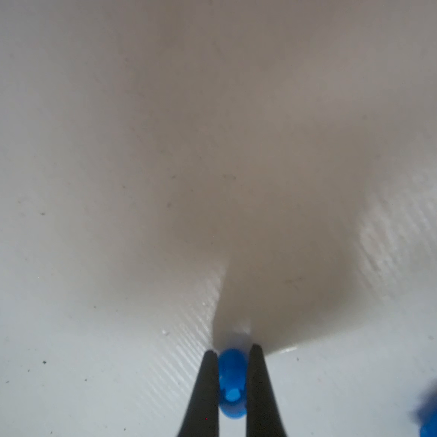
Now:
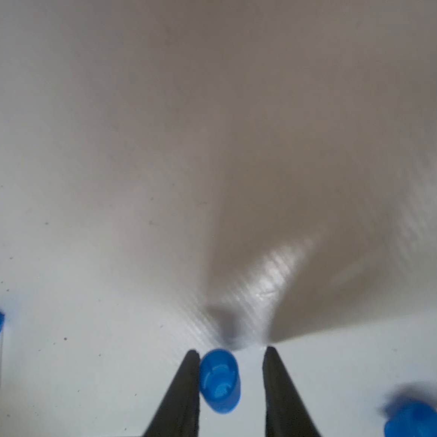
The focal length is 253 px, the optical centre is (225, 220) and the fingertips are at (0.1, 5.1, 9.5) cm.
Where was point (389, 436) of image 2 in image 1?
out of view
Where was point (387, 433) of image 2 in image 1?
out of view
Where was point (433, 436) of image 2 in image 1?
out of view
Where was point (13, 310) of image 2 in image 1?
out of view
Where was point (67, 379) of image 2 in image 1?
[38, 416]
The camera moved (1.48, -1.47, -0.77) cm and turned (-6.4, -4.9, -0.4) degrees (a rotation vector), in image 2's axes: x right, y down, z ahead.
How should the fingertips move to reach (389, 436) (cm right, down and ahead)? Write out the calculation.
In image 1: out of view, so can't triangulate
Depth ≈ 9.8 cm
Right of the camera ≈ 6.3 cm
Down from the camera ≈ 7.9 cm
Offset = (right, down, depth) - fingertips = (6.3, 7.9, 9.8) - (0.1, 5.1, 9.5) = (6.2, 2.8, 0.3) cm
Between the fingers? no
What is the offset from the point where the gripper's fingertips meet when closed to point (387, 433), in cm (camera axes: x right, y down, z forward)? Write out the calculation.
In image 1: out of view, so can't triangulate
Depth ≈ 9.9 cm
Right of the camera ≈ 6.3 cm
Down from the camera ≈ 7.8 cm
Offset = (right, down, depth) - fingertips = (6.3, 7.8, 9.9) - (0.1, 5.1, 9.5) = (6.2, 2.7, 0.4) cm
Between the fingers? no
